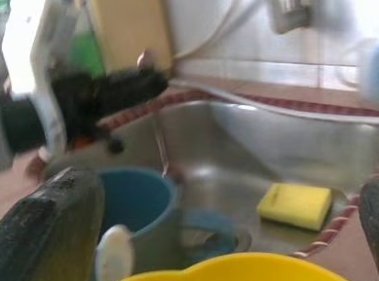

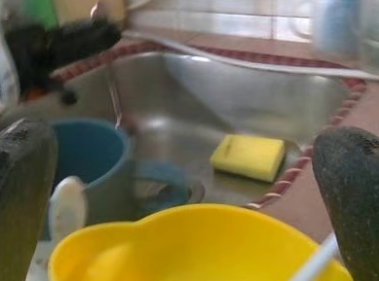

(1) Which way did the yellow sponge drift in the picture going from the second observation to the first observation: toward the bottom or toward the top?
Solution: Toward the bottom
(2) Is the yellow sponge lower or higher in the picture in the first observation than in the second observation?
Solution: Lower
